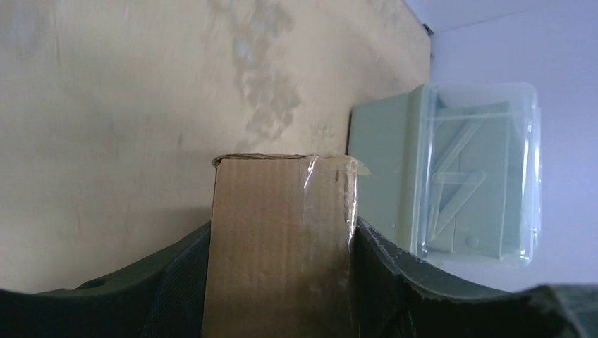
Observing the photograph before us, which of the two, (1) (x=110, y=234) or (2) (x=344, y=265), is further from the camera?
(1) (x=110, y=234)

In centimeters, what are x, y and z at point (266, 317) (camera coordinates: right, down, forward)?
(-1.4, 5.5, 11.3)

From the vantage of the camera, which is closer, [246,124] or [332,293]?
[332,293]

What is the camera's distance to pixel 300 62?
1.151 ft

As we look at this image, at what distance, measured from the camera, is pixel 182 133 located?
23.5 centimetres

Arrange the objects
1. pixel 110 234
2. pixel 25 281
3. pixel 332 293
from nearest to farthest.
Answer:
pixel 332 293
pixel 25 281
pixel 110 234

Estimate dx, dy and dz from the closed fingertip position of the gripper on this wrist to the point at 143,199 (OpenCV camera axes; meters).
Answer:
(-0.105, -0.005, 0.064)

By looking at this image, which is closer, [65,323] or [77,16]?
[65,323]

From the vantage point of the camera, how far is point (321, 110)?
38.7cm

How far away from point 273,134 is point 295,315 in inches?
8.89

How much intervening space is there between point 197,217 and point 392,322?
7.80 inches

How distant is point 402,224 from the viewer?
34.0cm

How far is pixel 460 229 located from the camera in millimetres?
321

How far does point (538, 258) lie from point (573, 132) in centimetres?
27.0

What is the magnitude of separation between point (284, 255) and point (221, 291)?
0.027m

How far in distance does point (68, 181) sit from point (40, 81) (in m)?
0.057

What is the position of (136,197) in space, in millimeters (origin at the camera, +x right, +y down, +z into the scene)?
(-116, 18, 209)

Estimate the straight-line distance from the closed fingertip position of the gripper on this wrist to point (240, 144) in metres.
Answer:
0.150

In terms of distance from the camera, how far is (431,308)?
0.196 feet

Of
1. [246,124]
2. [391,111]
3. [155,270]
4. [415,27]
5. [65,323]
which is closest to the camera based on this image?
[65,323]

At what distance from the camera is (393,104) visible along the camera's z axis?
382mm

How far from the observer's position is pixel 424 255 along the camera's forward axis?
33.7 centimetres

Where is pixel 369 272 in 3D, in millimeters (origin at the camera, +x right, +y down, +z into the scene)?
(24, 36, 108)

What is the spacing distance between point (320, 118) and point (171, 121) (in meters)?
0.202

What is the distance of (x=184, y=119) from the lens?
23.6 cm

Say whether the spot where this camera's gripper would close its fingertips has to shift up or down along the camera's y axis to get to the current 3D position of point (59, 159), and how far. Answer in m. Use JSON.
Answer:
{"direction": "up", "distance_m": 0.031}

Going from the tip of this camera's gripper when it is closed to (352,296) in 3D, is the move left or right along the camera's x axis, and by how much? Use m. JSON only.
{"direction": "right", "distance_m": 0.027}
